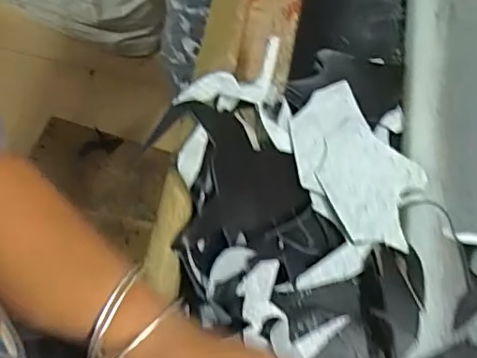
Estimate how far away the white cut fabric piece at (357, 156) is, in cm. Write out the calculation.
Endpoints: (293, 116), (408, 250)
Actual span ≈ 17.9 cm
Span in pixels = √((408 − 293)² + (250 − 116)²) = 177 px
Focal length ≈ 540 px
Depth = focal length × actual span ÷ span in pixels = 540 × 17.9 ÷ 177 = 54.6 cm
